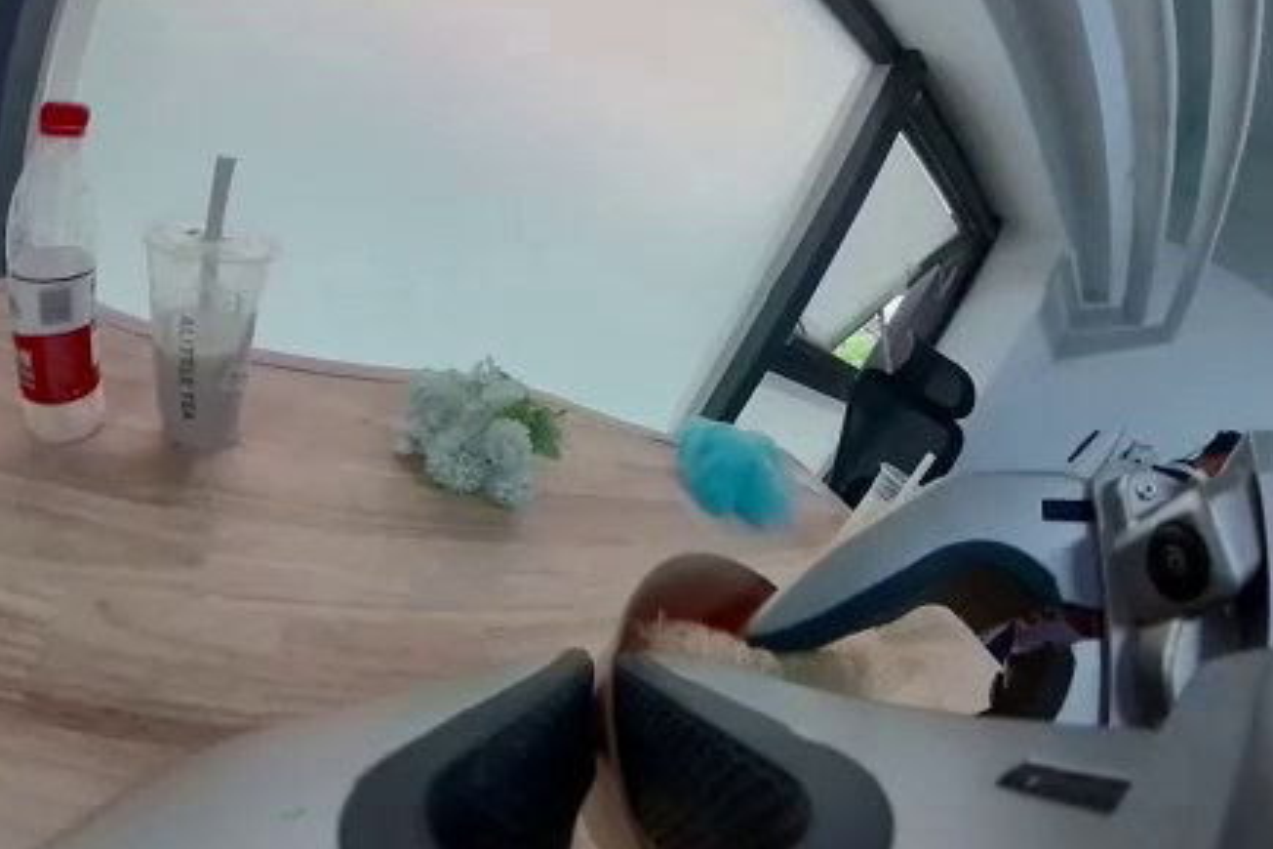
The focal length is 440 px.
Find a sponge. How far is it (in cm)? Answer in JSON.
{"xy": [730, 469], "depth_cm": 54.7}
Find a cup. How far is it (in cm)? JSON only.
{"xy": [203, 282], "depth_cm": 20.4}
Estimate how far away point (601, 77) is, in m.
0.69
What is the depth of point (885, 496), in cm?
50.9
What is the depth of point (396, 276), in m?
0.75
